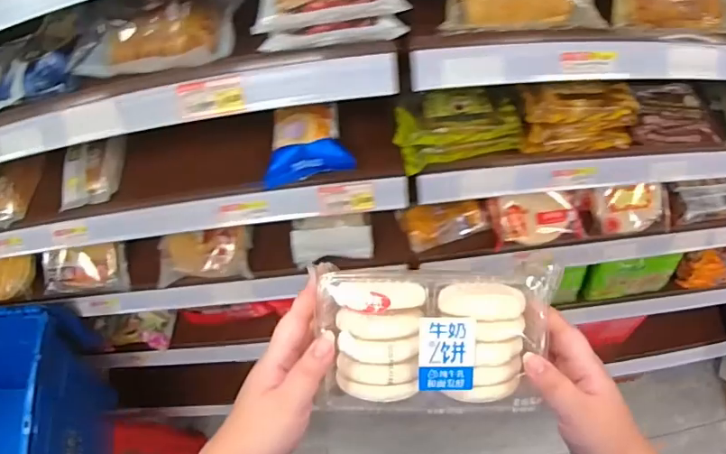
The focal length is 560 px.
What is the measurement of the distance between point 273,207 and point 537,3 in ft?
1.287

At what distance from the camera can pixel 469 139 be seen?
0.671m

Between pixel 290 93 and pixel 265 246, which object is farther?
pixel 265 246

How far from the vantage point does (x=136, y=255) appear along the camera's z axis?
3.021 ft

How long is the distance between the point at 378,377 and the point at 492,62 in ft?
1.084

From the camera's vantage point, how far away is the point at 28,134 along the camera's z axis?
553 millimetres

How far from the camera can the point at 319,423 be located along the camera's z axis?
1443 mm

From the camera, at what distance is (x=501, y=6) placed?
503mm

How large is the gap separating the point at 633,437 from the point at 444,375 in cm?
15.6

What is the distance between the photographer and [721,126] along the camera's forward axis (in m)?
0.666

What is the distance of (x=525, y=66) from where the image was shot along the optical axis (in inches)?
21.00

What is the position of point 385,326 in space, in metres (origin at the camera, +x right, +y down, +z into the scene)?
(0.016, 0.070, 0.389)

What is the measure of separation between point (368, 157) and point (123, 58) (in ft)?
1.042

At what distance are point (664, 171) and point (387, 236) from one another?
0.437 meters

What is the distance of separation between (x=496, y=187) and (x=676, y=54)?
0.286 metres

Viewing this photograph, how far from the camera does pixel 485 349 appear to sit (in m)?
0.384

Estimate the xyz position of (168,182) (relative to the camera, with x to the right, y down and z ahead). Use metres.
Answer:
(-0.250, -0.059, 0.685)

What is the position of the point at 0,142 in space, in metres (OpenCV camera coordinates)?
(-0.434, -0.108, 0.557)

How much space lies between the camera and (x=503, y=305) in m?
0.387
